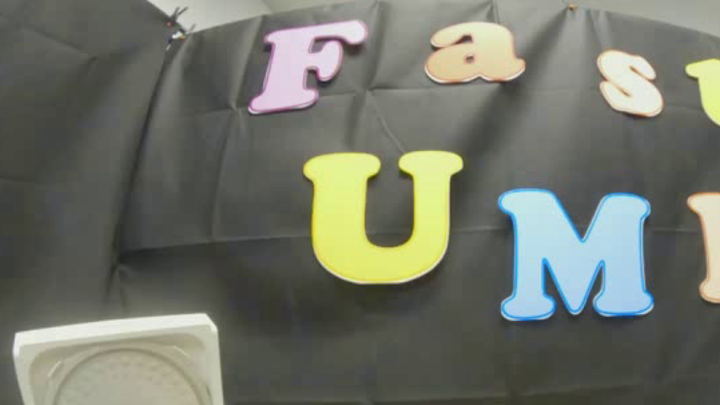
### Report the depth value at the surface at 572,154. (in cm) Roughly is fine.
It's 91 centimeters away.

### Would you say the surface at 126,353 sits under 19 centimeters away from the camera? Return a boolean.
false

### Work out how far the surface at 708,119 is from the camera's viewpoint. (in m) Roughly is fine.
0.82 meters.

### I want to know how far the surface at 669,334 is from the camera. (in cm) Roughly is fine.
Roughly 72 centimeters from the viewpoint.

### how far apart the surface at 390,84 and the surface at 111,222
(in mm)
roughly 797 millimeters

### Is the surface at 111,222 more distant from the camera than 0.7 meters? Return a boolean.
true

